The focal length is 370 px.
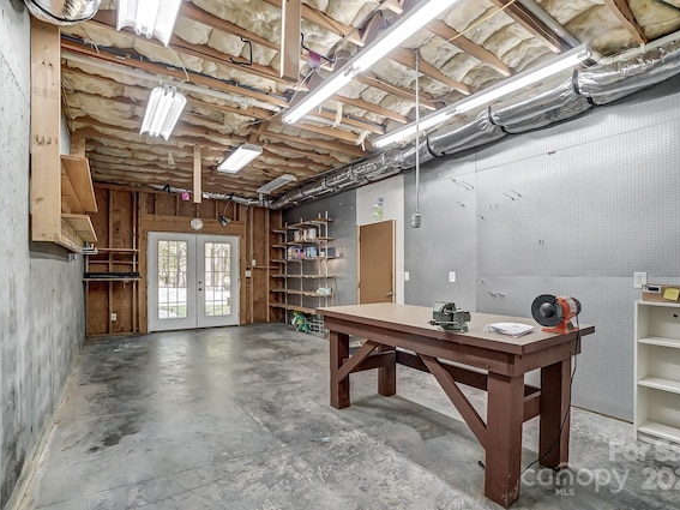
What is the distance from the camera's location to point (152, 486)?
2.26 meters

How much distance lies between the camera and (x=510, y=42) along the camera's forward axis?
2.79 m

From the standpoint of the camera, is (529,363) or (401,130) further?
(401,130)

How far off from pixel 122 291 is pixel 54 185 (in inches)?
222

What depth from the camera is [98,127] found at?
4.27m

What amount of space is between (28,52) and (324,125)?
2.62 metres

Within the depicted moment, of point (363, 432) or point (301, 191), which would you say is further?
point (301, 191)

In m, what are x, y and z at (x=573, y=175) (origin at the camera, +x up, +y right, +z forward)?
(0.72, 2.14, 3.34)

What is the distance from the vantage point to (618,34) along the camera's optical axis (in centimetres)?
267

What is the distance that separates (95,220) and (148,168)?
6.65 feet

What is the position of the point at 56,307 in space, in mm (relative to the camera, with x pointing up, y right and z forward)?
(-507, -2718, 3639)

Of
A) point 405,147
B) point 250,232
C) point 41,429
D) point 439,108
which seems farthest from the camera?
point 250,232

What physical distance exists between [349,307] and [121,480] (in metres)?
2.16

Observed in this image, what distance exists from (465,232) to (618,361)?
1.95 m

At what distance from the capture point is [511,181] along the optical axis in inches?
152

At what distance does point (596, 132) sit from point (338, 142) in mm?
2962

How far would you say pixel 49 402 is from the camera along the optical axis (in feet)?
10.1

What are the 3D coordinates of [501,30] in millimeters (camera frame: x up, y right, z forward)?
(1648, 1192, 2695)

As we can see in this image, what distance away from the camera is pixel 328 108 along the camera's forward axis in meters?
4.08

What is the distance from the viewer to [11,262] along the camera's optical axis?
206cm

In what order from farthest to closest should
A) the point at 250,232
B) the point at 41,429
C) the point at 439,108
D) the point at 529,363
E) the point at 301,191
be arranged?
the point at 250,232
the point at 301,191
the point at 439,108
the point at 41,429
the point at 529,363

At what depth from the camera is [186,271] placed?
26.2ft

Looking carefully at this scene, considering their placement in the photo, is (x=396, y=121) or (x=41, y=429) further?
(x=396, y=121)
